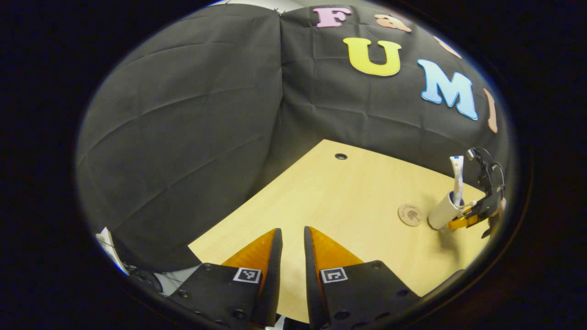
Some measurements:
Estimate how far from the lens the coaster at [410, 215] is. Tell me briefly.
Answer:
In this image, the depth of the coaster at [410, 215] is roughly 30.7 cm.
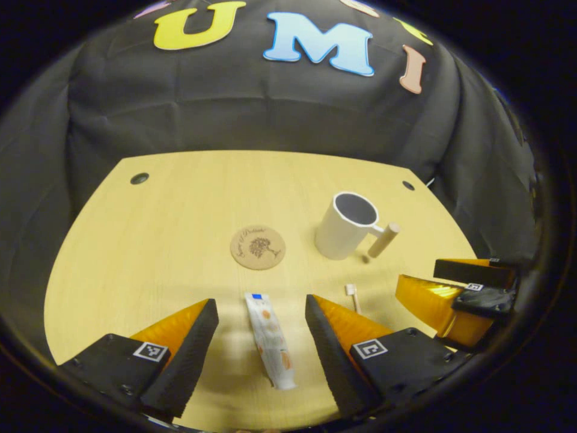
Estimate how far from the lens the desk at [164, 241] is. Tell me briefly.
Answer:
In this image, the depth of the desk at [164, 241] is roughly 29.6 cm.
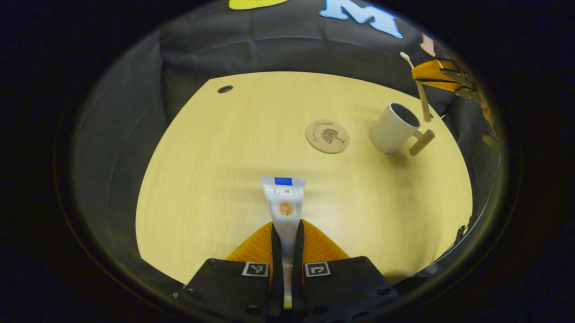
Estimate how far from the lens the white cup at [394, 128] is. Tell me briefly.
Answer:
In this image, the depth of the white cup at [394, 128] is roughly 21.8 cm.
